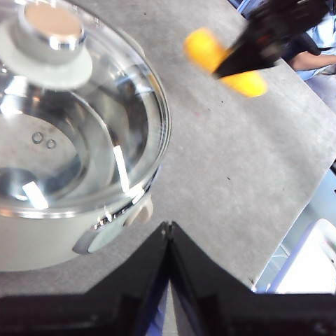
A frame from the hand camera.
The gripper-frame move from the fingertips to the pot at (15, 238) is 10.7 centimetres to the left, 5.3 centimetres down and 7.8 centimetres forward.
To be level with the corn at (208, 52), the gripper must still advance 32.6 centimetres.
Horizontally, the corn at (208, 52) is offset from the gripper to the right.
